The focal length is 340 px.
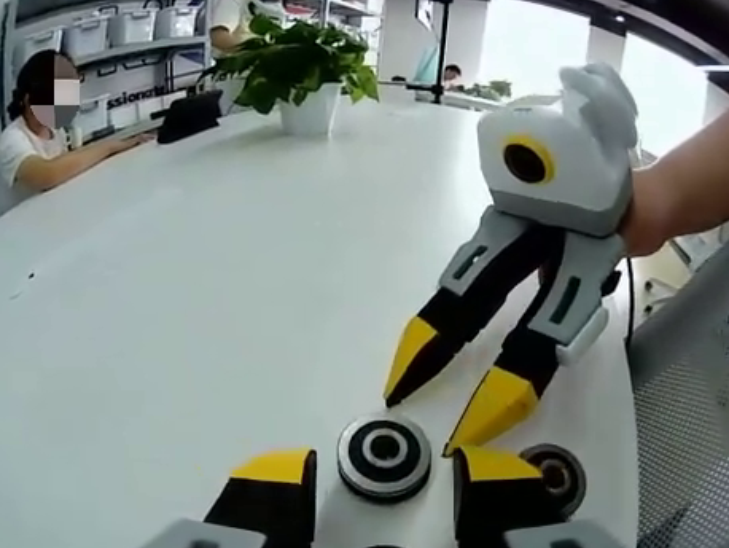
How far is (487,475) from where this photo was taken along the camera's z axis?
0.080 meters

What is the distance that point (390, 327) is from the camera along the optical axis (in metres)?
0.225

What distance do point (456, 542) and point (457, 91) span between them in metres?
3.851

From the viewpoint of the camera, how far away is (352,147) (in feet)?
2.128

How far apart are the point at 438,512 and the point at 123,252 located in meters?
0.382

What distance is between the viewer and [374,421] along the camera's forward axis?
0.472ft

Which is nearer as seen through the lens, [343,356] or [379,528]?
[379,528]

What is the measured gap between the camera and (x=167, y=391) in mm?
172

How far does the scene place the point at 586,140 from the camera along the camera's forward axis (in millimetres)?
114

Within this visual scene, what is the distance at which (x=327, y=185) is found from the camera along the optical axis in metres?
0.455

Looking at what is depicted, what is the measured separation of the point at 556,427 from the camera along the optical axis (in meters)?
0.155

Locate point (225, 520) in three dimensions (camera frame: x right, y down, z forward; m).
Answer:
(-0.037, 0.060, 0.063)

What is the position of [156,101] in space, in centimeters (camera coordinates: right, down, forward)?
(-148.6, -122.5, 182.1)

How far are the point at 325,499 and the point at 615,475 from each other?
6.17 inches

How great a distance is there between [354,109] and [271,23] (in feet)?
2.205

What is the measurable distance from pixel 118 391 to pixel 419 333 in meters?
0.196

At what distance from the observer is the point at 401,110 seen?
49.11 inches

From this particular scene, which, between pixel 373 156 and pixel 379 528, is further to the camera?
pixel 373 156

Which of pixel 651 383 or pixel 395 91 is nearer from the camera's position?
pixel 651 383

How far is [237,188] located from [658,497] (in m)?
0.552

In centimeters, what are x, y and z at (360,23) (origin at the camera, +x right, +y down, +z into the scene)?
(-14.2, -304.4, 327.9)

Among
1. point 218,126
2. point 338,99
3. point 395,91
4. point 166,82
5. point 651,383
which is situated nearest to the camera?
point 651,383

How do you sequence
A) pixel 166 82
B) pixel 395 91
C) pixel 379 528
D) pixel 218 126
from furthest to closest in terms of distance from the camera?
pixel 395 91 → pixel 166 82 → pixel 218 126 → pixel 379 528
